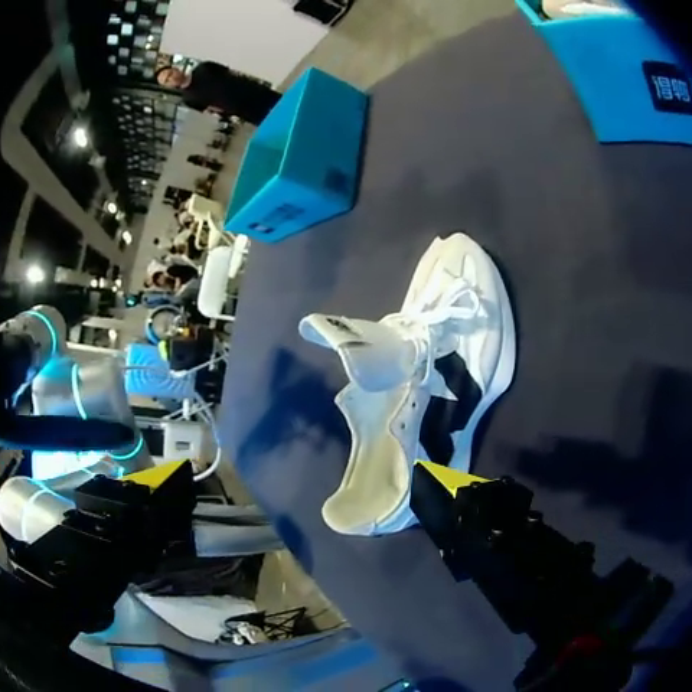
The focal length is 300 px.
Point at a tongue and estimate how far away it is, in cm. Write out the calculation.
Pixel: (378, 359)
Opposite edges: (329, 315), (404, 382)
Apparent size = sqrt((404 - 329)**2 + (382 - 315)**2) = 101 px
True size ~ 6.7 cm
Distance = focal length * true size / apparent size = 300 * 6.7 / 101 = 19.9 cm
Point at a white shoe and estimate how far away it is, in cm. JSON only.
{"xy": [407, 361], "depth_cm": 19.7}
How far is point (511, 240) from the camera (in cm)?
22.9
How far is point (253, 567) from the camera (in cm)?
235.5
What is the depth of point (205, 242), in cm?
277.1
